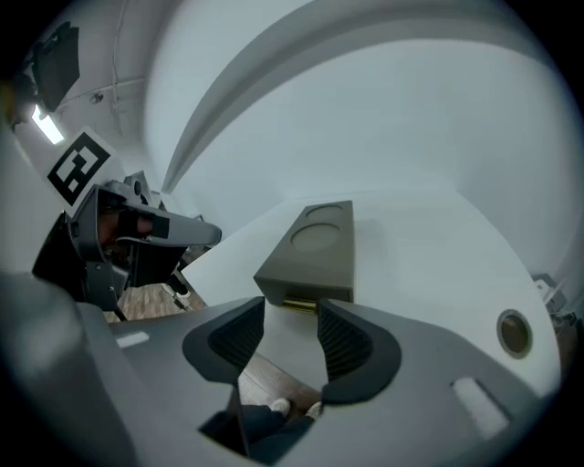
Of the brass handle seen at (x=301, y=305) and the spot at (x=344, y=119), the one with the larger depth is the spot at (x=344, y=119).
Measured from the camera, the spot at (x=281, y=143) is 60.6 cm away.
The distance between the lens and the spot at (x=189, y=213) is 205.4 cm.
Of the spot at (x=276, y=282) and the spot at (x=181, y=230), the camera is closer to the spot at (x=181, y=230).
